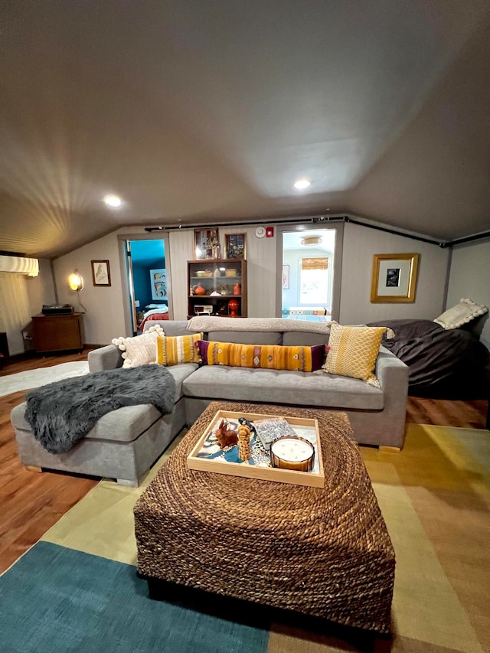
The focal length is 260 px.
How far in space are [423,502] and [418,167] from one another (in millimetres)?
2500

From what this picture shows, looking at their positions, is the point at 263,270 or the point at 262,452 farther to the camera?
the point at 263,270

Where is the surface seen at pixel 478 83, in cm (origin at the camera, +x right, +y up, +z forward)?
(121, 127, 137)

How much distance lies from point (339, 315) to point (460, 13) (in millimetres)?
3243

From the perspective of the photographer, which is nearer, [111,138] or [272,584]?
[272,584]

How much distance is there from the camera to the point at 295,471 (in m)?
1.05

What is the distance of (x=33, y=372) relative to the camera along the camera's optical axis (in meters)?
3.71

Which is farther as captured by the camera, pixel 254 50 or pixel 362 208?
pixel 362 208

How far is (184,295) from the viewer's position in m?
4.52

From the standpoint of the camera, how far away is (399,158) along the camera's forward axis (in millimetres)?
2172

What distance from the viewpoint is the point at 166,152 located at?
2385 mm

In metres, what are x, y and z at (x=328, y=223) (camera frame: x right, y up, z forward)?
(1.22, 1.49, 3.84)

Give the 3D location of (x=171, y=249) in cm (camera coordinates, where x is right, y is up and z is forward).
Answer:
(-124, 129, 441)

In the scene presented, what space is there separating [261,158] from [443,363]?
9.11 ft

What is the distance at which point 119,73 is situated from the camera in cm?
157

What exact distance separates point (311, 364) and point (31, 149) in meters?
3.00

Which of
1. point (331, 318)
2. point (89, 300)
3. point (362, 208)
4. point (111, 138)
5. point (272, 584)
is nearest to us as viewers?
point (272, 584)

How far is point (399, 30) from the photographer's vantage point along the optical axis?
3.94 ft

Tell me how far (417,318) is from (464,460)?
2506 mm

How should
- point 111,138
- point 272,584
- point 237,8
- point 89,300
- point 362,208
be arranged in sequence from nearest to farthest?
point 272,584 → point 237,8 → point 111,138 → point 362,208 → point 89,300

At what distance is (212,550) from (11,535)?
1.15 metres

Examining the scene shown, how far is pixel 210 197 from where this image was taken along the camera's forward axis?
10.8 feet

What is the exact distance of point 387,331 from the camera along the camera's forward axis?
85.6 inches
